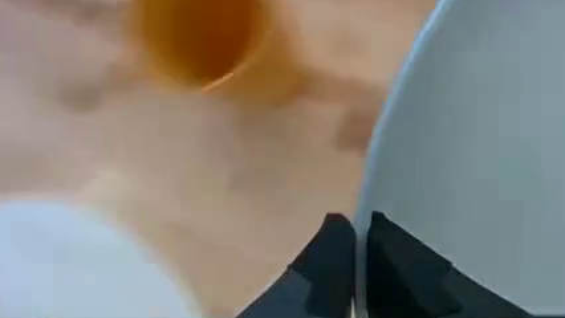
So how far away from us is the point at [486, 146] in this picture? 0.109 meters or so.
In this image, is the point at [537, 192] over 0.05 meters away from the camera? Yes.
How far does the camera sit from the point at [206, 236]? I'd estimate 0.318 meters.
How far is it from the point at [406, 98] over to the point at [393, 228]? About 0.032 meters apart.
